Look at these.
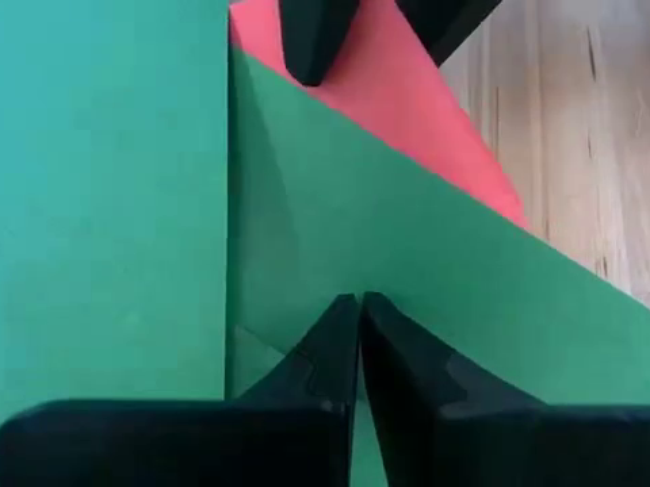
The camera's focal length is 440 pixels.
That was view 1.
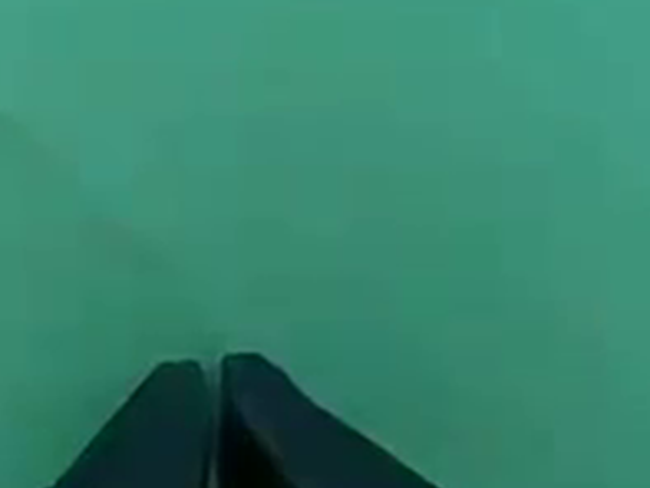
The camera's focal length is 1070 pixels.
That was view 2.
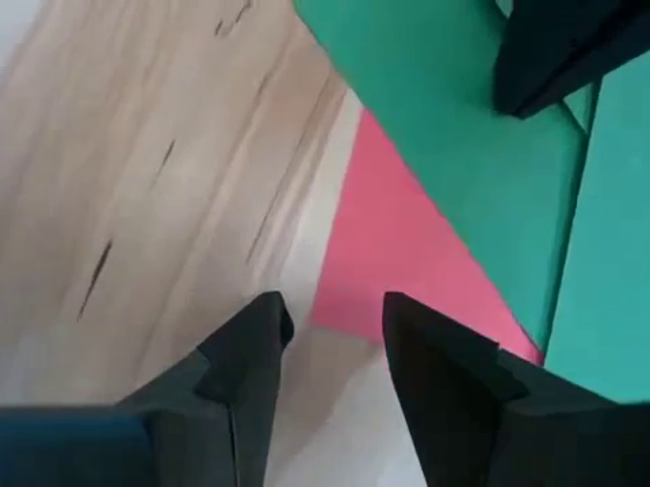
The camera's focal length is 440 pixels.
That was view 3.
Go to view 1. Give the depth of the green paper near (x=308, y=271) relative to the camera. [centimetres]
11 centimeters.
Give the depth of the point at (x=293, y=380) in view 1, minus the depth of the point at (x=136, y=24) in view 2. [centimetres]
-6 centimeters.
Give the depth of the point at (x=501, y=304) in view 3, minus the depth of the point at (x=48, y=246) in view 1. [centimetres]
2 centimeters.
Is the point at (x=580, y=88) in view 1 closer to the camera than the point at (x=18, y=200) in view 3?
No.
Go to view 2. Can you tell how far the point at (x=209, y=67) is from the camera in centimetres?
12 centimeters.
